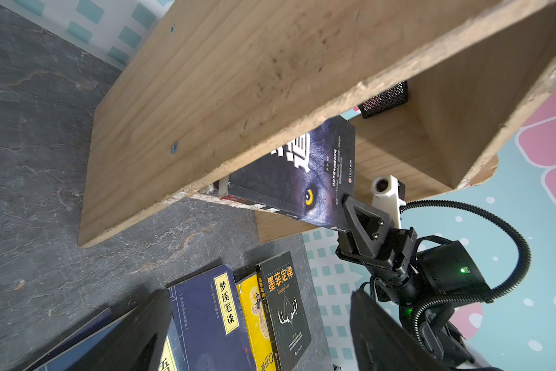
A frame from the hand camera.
- If a banner gradually covered the image from the bottom up, which of the yellow book at pixel x=247, y=286 or the topmost book at pixel x=297, y=182 would be hidden first? Answer in JSON.
- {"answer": "the yellow book"}
- If a grayscale depth render shows close things white and distant things black, which would be blacker, the black antler book at pixel x=276, y=276 or the topmost book at pixel x=297, y=182? Answer in JSON.
- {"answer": "the black antler book"}
- In a nearest-first ordering of the topmost book at pixel x=297, y=182 and the yellow book at pixel x=247, y=286 by distance from the camera, would placing the yellow book at pixel x=247, y=286 second be wrong or correct? Answer in JSON.
- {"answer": "correct"}
